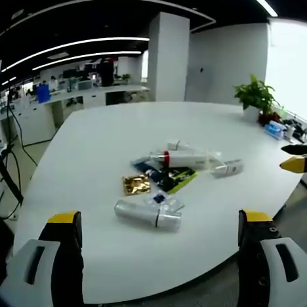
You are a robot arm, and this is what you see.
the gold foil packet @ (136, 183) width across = 6 centimeters.
